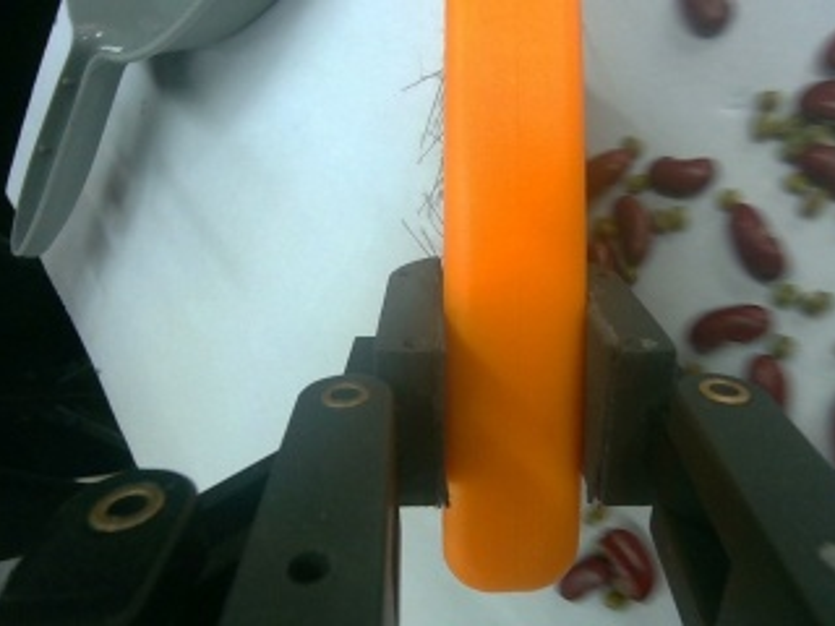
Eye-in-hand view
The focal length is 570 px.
(1) Pick the farther one: the handle at (74, 126) or the orange bar.
Solution: The handle.
(2) Please give distance of the handle at (74, 126) from the orange bar at (515, 149). No need to be exact.
Solution: About 25 centimetres.
